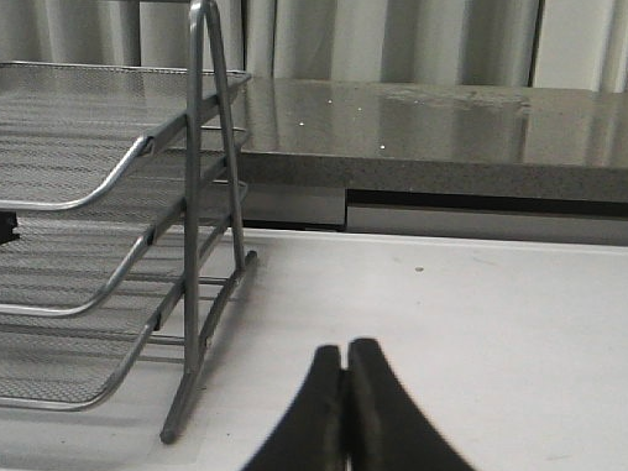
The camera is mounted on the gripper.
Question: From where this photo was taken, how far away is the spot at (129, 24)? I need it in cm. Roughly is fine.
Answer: About 123 cm.

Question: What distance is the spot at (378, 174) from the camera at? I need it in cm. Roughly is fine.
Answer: About 68 cm.

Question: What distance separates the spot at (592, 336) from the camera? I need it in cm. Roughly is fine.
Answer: About 51 cm.

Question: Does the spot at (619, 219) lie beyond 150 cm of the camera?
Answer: No.

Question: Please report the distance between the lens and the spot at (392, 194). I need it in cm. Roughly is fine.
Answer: About 70 cm.

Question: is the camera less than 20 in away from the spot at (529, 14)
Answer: No.

